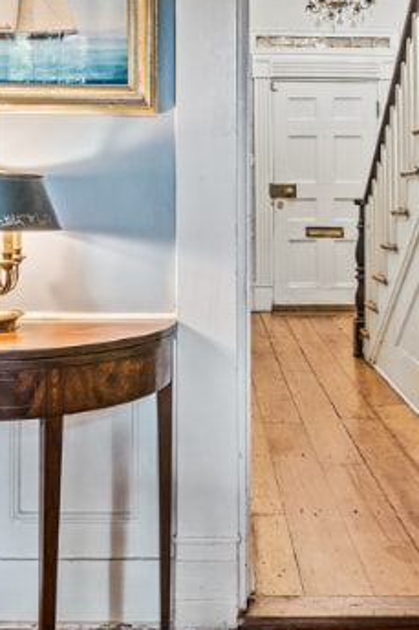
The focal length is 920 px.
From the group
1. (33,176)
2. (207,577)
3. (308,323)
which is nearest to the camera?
(33,176)

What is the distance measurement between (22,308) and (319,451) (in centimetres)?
189

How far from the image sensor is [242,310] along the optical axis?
7.17 ft

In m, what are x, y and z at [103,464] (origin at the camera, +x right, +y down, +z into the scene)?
(-0.25, 0.34, 2.19)

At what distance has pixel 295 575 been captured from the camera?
8.25ft

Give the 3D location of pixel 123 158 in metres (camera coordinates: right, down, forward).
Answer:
(-0.20, -0.37, 2.12)

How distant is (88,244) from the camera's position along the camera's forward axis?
2.14 metres

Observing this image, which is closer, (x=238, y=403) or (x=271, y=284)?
(x=238, y=403)

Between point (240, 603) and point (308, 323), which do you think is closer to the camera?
point (240, 603)

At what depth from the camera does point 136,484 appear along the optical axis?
220 centimetres

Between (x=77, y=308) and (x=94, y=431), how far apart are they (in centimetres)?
29

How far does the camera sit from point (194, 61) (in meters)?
2.07

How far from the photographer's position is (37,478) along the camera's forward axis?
7.17 feet

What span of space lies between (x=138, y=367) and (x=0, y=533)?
0.62 m

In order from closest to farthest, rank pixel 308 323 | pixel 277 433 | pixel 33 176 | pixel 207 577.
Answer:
pixel 33 176, pixel 207 577, pixel 277 433, pixel 308 323

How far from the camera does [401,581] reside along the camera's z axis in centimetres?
249

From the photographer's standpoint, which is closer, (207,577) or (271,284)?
(207,577)

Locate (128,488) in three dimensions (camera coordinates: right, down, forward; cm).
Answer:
(-19, 40, 220)

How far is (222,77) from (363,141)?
18.7 ft

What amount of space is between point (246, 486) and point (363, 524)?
2.79 ft

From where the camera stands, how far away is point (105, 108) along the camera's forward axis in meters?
2.09

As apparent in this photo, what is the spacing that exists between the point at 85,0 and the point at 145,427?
1001mm

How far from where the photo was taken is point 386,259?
5.02m
